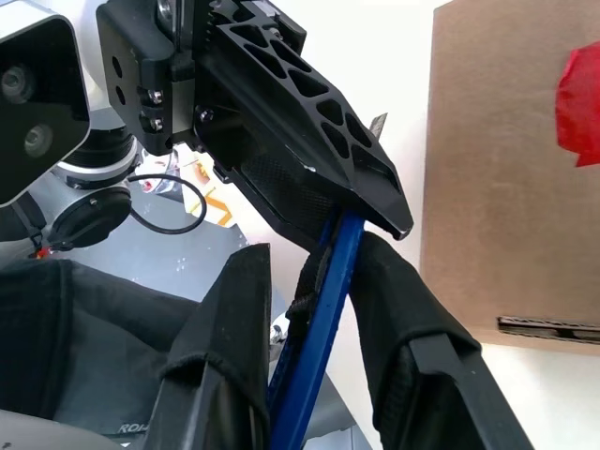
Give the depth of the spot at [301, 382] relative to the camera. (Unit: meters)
Roughly 0.068m.

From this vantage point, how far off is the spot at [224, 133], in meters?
Close to 0.121m.

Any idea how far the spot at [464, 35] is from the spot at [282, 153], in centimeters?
Around 12.3cm.

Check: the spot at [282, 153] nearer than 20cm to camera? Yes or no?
Yes

